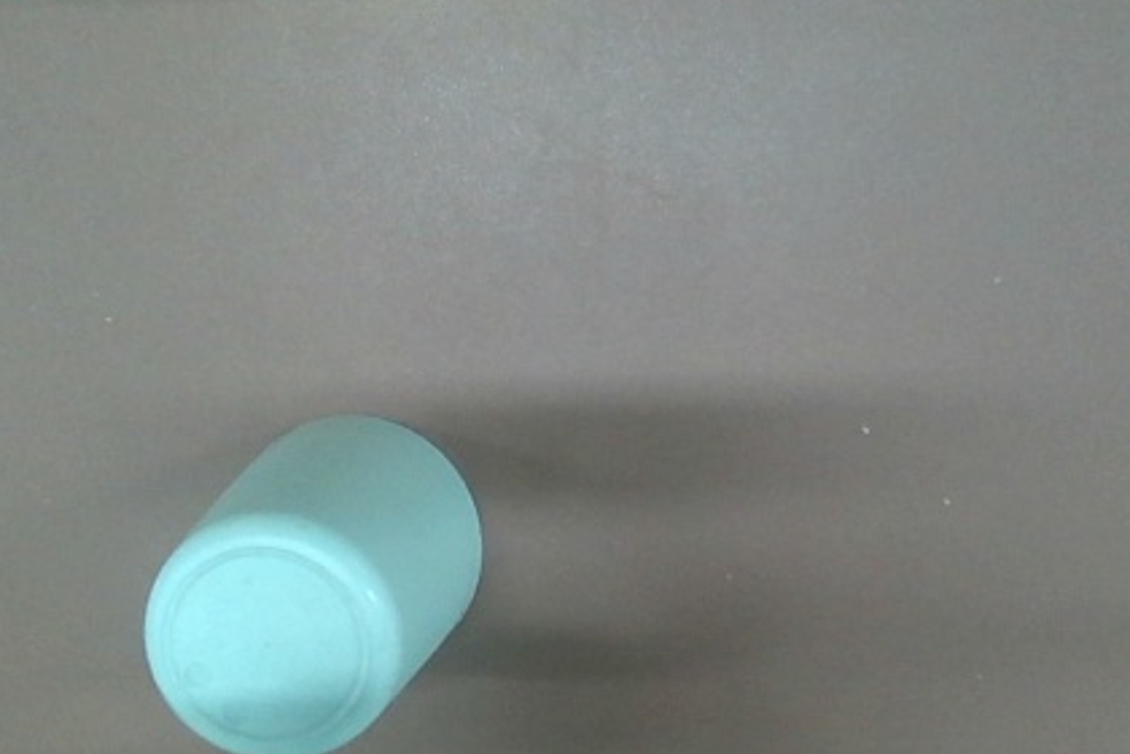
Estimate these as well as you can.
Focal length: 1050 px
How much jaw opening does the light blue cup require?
roughly 58 mm
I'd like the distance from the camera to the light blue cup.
roughly 218 mm
